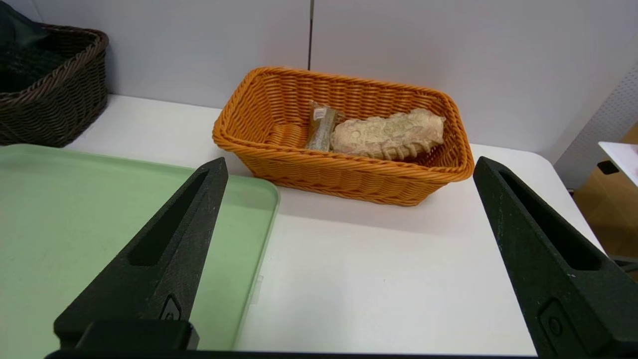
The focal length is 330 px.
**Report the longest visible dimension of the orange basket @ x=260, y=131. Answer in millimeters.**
294 mm, roughly.

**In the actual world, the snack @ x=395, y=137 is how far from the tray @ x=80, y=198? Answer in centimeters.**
About 39.2 cm, straight-line.

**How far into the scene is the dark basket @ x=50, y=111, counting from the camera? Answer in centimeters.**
40.5 cm from the camera.

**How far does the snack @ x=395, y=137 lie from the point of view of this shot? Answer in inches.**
Maybe 16.3 in.

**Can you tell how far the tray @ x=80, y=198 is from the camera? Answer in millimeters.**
Looks like 387 mm.

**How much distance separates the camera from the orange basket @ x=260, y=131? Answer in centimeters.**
46.8 cm or so.

